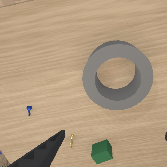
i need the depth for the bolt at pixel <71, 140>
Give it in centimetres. 34 cm
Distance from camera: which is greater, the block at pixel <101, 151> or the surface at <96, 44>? The block at pixel <101, 151>
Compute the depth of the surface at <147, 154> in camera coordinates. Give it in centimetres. 34 cm
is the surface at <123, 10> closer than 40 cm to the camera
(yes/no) Yes
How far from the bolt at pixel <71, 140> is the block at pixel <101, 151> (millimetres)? 76 mm
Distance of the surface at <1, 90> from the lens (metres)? 0.32 m
